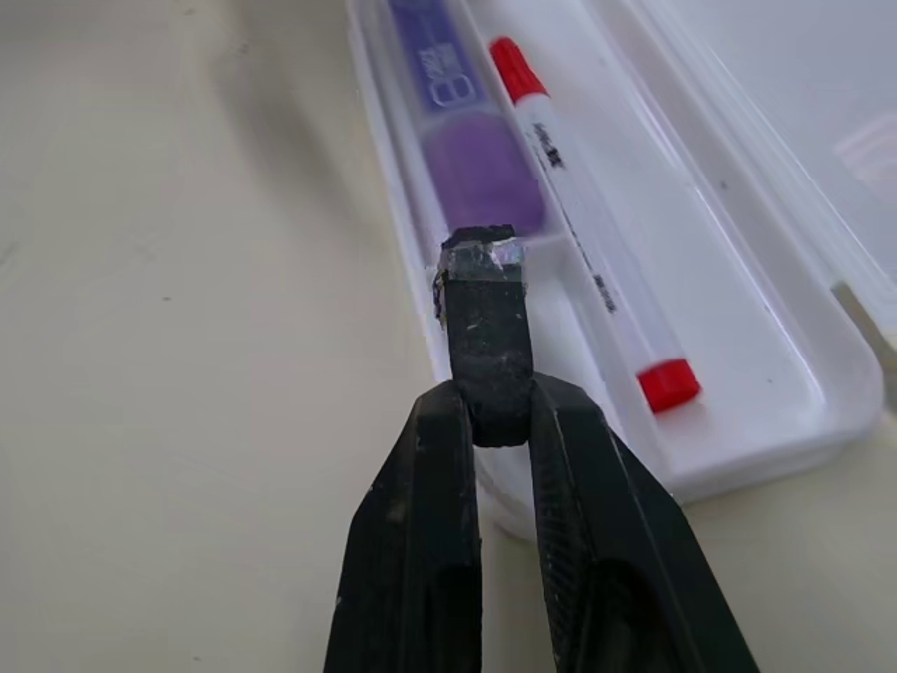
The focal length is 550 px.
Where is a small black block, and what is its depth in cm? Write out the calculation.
Pixel: (491, 330)
Opposite edges: (474, 227), (494, 446)
Size in pixels = sqrt((494 - 474)^2 + (446 - 227)^2) = 220 px
Actual size ≈ 4.2 cm
Depth = focal length * actual size / size in pixels = 550 * 4.2 / 220 = 10.5 cm
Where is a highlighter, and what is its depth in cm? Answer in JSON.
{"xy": [477, 156], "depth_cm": 15.5}
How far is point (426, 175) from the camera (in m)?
0.157
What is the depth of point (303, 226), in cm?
16.3
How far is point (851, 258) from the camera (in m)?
0.123
